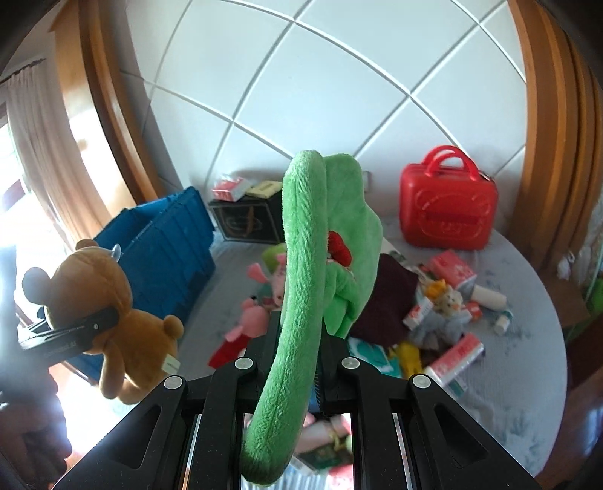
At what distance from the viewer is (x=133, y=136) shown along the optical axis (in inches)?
22.80

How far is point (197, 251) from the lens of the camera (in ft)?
1.914

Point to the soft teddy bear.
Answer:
(101,302)

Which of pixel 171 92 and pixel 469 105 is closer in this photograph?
pixel 469 105

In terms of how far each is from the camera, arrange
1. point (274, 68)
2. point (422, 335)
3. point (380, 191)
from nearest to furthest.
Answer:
1. point (422, 335)
2. point (274, 68)
3. point (380, 191)

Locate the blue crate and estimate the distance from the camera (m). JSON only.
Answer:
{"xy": [169, 241], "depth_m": 0.475}

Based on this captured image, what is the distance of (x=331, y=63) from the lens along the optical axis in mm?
461

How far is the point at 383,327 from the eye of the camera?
310 millimetres

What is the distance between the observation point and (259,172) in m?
0.729

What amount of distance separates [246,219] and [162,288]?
344 mm

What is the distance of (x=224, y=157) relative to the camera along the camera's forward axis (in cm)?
71.3

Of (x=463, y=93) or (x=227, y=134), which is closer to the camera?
(x=463, y=93)

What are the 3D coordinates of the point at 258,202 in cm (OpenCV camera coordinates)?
(-11.6, -14.3, 65.1)

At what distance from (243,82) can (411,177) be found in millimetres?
538

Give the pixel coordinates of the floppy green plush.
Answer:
(302,282)

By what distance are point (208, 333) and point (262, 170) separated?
52.4 cm

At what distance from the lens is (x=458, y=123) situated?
465 millimetres

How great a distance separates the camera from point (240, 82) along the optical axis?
0.531 metres

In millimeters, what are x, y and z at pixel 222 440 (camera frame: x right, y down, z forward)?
(-20, 50, 43)

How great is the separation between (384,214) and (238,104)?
59.6cm
